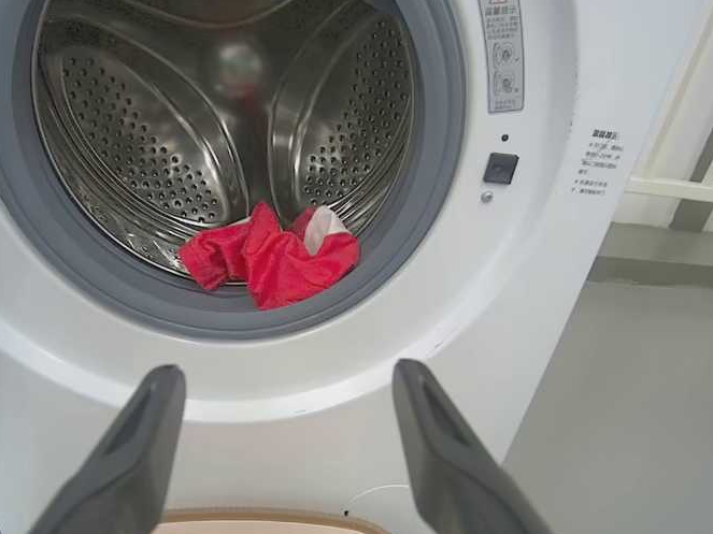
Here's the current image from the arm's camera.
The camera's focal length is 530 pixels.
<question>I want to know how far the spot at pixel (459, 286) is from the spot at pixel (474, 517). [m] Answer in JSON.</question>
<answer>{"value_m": 0.377}</answer>
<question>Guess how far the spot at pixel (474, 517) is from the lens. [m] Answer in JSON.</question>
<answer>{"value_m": 0.068}</answer>
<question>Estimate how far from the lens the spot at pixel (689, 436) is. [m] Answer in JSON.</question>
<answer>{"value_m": 0.892}</answer>
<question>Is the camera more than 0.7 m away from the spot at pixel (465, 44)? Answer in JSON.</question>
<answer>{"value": false}</answer>
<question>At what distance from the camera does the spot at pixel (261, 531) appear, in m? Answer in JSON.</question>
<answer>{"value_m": 0.457}</answer>
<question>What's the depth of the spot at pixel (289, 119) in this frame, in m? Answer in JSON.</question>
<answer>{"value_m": 0.689}</answer>
